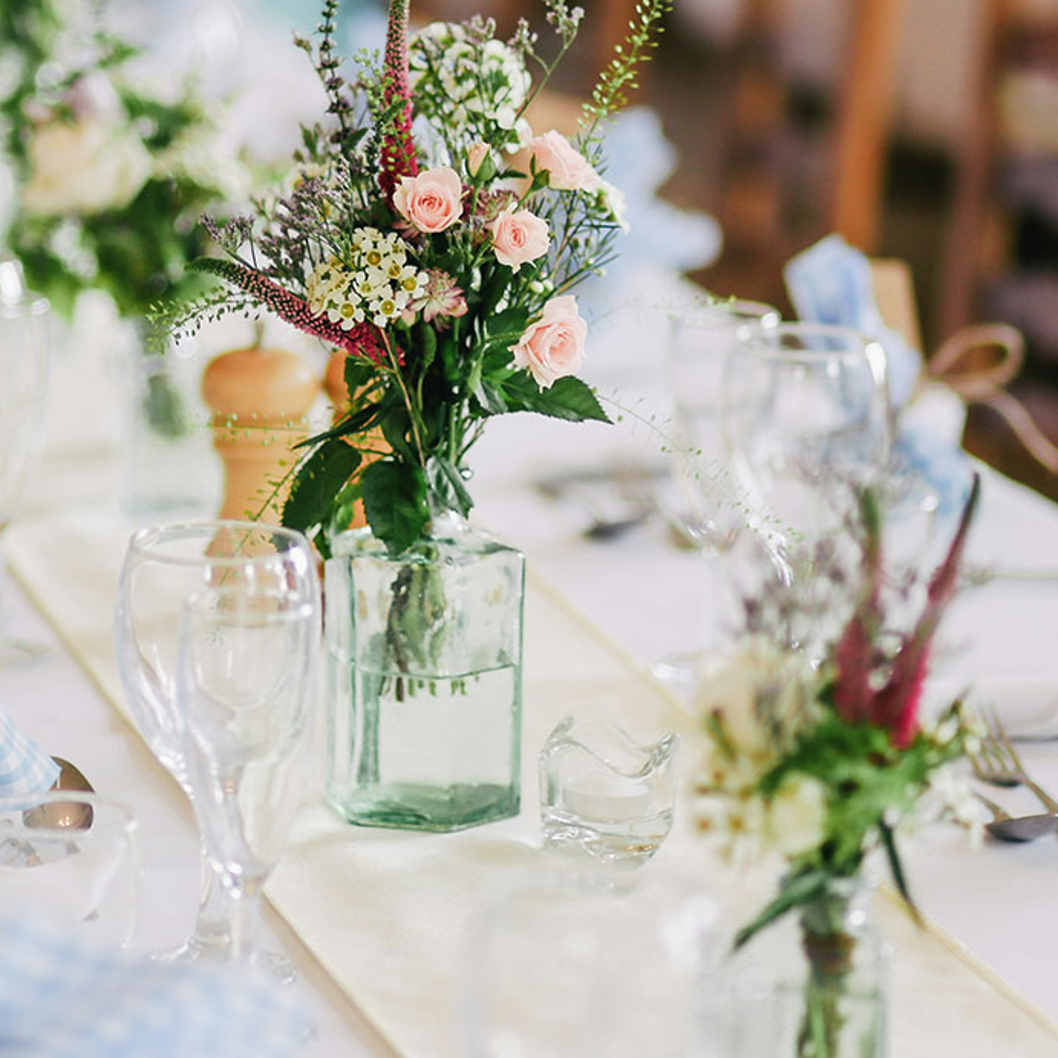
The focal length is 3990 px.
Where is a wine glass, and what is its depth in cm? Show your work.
Location: (153, 653)
Endpoints: (179, 954), (195, 522)
Apparent size = √((195 - 179)² + (954 - 522)²) = 432 px
True size ≈ 16.1 cm
Depth = focal length × true size / apparent size = 3990 × 16.1 / 432 = 148.7 cm
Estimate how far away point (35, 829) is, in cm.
148.1
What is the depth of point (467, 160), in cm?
162.1
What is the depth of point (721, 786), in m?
1.33
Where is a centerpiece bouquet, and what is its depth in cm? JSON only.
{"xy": [429, 369], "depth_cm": 163.4}
